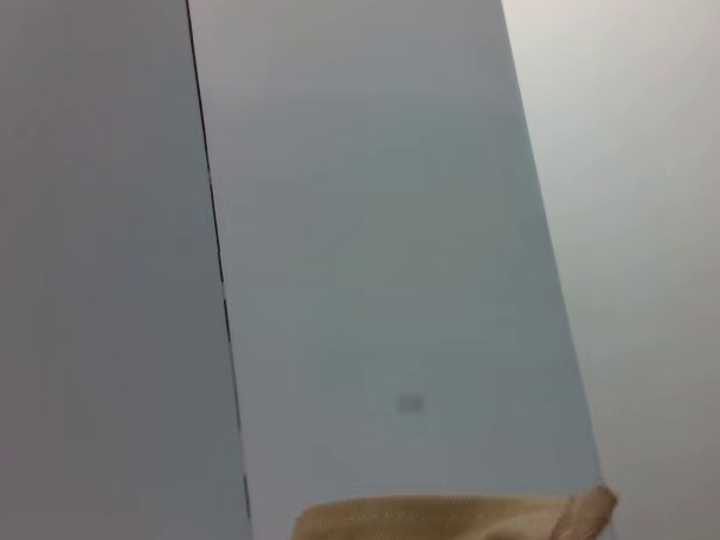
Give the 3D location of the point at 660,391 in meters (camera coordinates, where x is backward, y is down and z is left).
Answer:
(-1.020, 0.170, -0.420)

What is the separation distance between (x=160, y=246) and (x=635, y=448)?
718 millimetres

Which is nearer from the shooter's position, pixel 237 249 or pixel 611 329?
pixel 237 249

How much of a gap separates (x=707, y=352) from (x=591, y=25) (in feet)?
1.691

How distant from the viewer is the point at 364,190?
845 mm

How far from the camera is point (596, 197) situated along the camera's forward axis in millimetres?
1090

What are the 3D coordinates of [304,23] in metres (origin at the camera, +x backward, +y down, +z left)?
(-0.869, -0.296, 0.066)

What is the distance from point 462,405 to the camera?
823 millimetres

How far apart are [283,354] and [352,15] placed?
420 mm

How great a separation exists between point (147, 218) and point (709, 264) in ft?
2.448

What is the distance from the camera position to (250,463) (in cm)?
75.8

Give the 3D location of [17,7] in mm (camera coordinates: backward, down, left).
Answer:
(-655, -236, 308)

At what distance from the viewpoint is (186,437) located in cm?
70.0

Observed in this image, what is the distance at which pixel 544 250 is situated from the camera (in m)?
0.891

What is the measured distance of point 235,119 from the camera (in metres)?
0.830

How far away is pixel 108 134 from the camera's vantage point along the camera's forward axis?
2.347 feet

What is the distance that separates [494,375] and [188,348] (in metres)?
0.351

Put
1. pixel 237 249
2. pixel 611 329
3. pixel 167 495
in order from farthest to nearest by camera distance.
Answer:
pixel 611 329 > pixel 237 249 > pixel 167 495

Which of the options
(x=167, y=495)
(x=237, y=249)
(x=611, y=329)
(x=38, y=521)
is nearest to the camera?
(x=38, y=521)

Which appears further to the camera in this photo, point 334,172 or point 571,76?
point 571,76

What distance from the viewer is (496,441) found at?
0.826m

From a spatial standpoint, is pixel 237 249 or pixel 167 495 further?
pixel 237 249

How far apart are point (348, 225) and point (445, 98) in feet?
0.688
